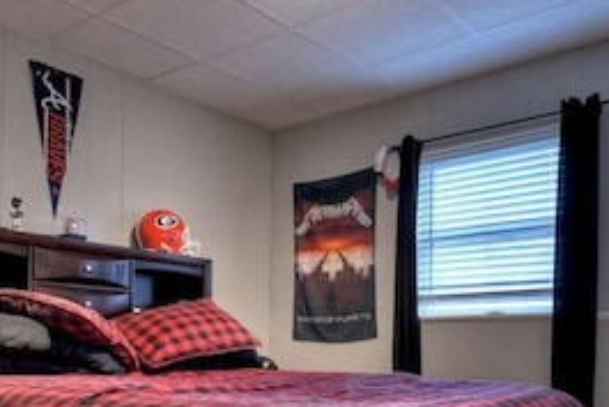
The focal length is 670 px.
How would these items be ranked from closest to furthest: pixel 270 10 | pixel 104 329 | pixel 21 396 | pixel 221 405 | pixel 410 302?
pixel 221 405 → pixel 21 396 → pixel 104 329 → pixel 270 10 → pixel 410 302

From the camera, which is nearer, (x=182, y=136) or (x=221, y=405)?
(x=221, y=405)

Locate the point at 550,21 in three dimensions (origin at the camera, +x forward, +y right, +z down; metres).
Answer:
(3.14, 1.09, -0.78)

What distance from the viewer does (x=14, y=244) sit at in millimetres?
2775

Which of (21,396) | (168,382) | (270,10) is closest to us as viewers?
(21,396)

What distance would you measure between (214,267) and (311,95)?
3.82 feet

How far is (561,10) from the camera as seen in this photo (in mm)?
3039

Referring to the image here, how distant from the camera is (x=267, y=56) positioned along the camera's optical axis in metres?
3.49

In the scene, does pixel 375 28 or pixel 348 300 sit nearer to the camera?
pixel 375 28

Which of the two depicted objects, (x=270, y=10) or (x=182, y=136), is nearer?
(x=270, y=10)

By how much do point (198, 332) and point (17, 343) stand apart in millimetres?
772

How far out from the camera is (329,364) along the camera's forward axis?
4009 mm

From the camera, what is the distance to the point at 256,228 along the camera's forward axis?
436cm

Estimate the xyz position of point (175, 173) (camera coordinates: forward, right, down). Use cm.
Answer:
(390, -75, -15)

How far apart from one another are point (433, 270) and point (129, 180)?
1.74 m

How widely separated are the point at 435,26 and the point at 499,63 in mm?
571

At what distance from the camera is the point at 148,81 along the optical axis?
378cm

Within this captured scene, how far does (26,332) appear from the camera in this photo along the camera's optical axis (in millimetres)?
2285

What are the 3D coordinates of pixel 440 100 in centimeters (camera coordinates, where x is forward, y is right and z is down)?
(386, 75, -55)

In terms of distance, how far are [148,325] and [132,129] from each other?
1300 millimetres

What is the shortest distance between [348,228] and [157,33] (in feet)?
5.17

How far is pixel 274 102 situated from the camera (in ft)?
13.5

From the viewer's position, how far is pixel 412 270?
367cm
